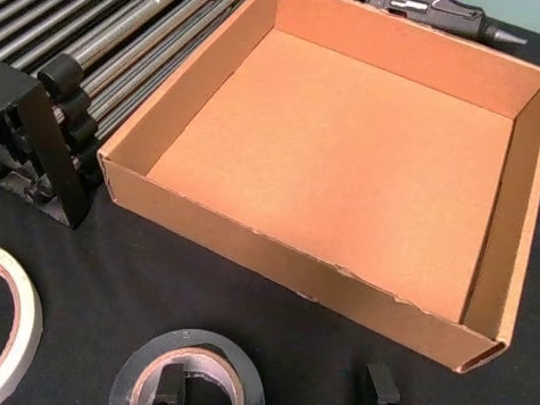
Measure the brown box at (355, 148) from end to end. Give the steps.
Real size ~ 20.1 cm
Edges: (183, 64), (532, 235)
Apparent size = sqrt((532 - 183)**2 + (235 - 64)**2) = 389 px
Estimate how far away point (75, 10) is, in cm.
32.2
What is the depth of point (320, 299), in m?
0.219
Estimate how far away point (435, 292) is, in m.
0.231
